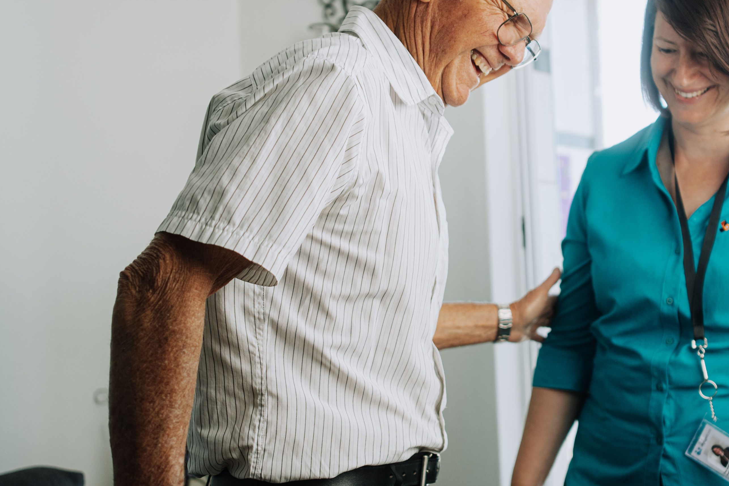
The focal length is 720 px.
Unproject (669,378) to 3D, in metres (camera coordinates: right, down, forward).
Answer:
(0.50, 0.22, 1.16)

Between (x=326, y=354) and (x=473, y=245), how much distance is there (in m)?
1.16

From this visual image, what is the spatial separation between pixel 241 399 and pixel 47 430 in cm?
144

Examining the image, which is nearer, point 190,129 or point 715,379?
point 715,379

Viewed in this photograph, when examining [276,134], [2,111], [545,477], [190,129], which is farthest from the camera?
[190,129]

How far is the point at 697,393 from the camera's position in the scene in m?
1.15

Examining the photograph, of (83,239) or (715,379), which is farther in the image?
(83,239)

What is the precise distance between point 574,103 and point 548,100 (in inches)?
9.4

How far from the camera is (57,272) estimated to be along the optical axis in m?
2.06

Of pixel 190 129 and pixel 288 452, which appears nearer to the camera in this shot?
pixel 288 452

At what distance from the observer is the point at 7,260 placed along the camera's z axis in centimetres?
196

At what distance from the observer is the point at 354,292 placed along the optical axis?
87 centimetres

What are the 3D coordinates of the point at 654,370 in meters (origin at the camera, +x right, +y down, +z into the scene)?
(0.48, 0.21, 1.18)

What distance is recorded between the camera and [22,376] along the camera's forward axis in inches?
78.7

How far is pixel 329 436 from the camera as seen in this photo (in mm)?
878

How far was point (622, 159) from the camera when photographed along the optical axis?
1.34 metres

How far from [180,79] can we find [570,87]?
1.26 m

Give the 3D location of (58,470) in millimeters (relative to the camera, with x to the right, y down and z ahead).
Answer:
(-702, 522, 1701)

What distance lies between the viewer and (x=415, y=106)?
1.01 meters

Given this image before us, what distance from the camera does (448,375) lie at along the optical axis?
204cm

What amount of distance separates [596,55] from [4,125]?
185cm

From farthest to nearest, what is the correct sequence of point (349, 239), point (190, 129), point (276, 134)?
point (190, 129)
point (349, 239)
point (276, 134)

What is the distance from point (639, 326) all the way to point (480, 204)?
2.59 ft
